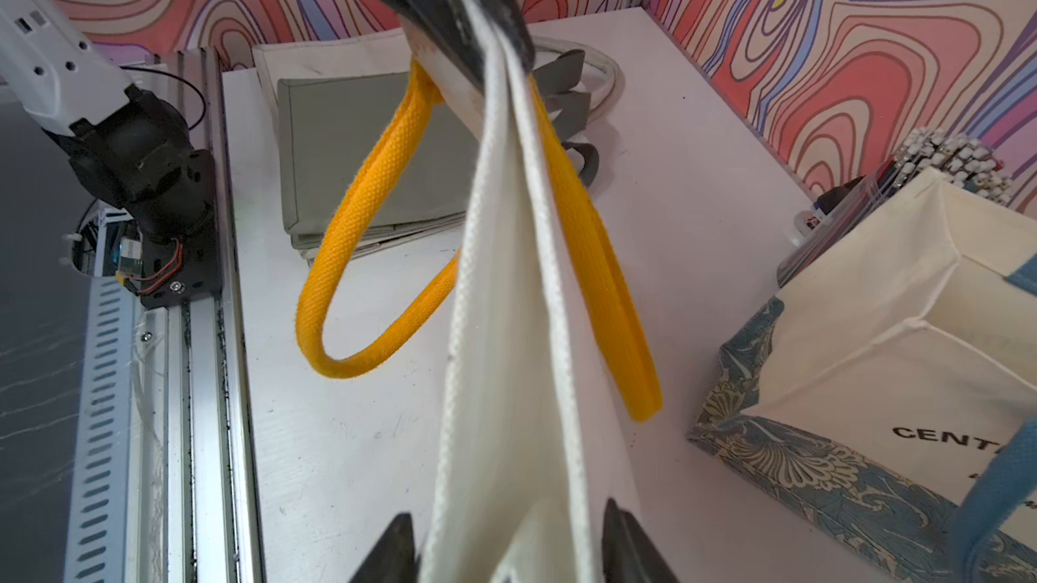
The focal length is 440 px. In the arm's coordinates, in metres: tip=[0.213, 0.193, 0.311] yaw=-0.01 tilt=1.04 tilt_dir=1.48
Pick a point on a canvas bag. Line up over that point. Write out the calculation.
Canvas bag: pixel (965, 322)
Where the gripper would land: (470, 575)
Error right in the picture ~ 0.317 m
Error up in the picture ~ 0.133 m
Picture right, in the arm's axes = (cos(yaw), sin(yaw)) = (cos(-0.01), sin(-0.01)) = (1.000, -0.010)
Picture up, in the arm's axes = (-sin(yaw), cos(yaw)) = (0.010, 1.000)
Move = error right * picture right + error up * picture up = 0.317 * (1.000, -0.010) + 0.133 * (0.010, 1.000) = (0.318, 0.130) m
Goal = tip + move = (0.213, 0.193) + (0.318, 0.130) = (0.531, 0.323) m
Distance to move = sqrt(0.318**2 + 0.130**2) = 0.344 m
Already lined up (within 0.02 m)? 0.344 >= 0.02, so no
